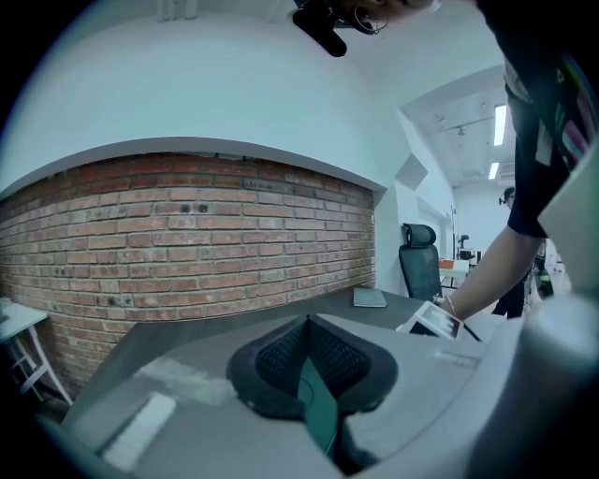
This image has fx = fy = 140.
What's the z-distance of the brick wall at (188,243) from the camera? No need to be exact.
Roughly 45cm
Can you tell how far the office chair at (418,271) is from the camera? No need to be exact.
Roughly 78cm
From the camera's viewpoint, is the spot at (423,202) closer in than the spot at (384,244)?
Nope
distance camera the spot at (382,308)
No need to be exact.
Roughly 57cm
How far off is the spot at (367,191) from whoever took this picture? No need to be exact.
Roughly 95cm
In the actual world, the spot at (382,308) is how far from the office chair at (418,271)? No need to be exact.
Roughly 47cm
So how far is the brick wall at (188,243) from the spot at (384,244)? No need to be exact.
Roughly 112cm
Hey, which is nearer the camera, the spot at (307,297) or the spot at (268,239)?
The spot at (268,239)
